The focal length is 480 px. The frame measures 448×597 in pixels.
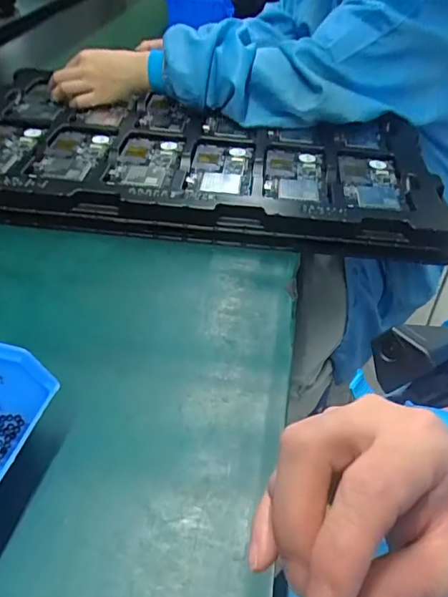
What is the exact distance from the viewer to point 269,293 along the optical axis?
0.423 m

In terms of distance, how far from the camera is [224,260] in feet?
1.501

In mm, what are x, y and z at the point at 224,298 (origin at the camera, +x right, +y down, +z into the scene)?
(0, 0, 417)

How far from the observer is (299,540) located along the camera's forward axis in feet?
0.454

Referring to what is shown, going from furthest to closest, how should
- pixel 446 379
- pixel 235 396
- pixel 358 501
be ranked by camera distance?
pixel 235 396 → pixel 446 379 → pixel 358 501

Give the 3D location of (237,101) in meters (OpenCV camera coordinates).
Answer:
(0.017, -0.244, 0.589)

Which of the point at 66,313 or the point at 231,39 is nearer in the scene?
the point at 66,313

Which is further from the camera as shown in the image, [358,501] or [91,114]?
[91,114]

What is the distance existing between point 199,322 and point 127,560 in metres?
0.184

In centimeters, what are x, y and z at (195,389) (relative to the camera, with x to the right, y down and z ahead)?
(-2.1, 6.6, 34.5)

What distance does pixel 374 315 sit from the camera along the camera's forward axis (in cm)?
84.7

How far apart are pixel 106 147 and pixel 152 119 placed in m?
0.099

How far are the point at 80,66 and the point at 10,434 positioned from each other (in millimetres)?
514

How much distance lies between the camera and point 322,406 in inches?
46.80

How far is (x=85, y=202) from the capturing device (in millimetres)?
461

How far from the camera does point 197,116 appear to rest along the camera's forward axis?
627 millimetres

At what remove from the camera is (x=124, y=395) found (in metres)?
0.337

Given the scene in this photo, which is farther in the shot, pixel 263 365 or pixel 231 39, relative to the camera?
pixel 231 39

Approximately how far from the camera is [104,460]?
30.1 cm

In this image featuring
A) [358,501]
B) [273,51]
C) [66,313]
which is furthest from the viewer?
[273,51]

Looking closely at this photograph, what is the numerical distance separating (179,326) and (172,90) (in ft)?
1.276

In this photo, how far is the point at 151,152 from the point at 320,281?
1.236 ft

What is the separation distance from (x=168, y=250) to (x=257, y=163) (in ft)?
0.520
